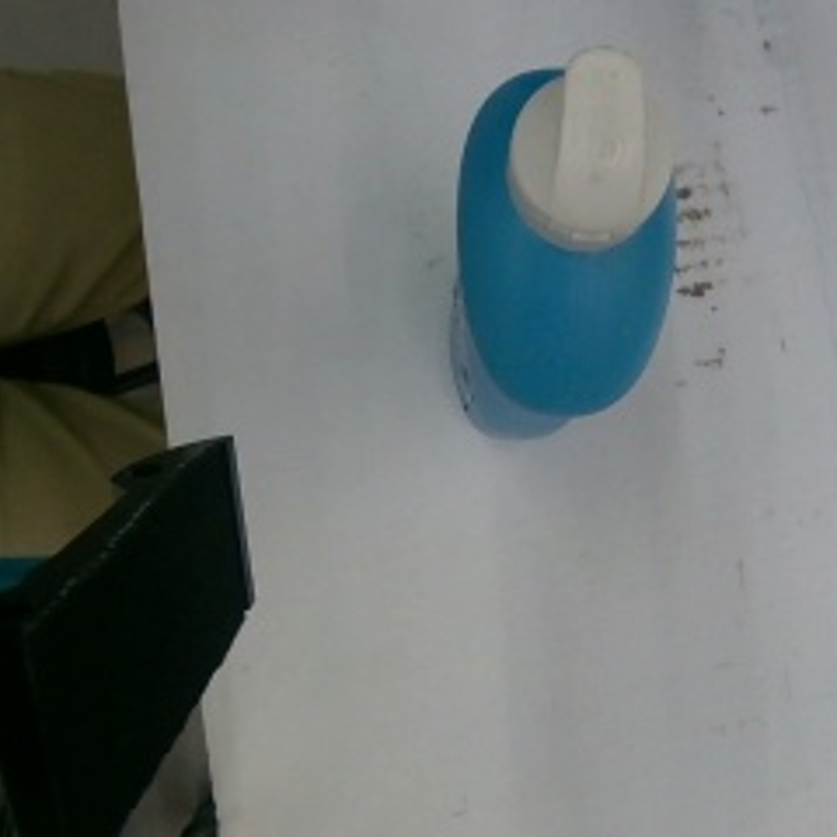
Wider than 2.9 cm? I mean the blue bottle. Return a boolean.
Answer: True
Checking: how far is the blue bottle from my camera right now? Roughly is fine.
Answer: 14 cm.
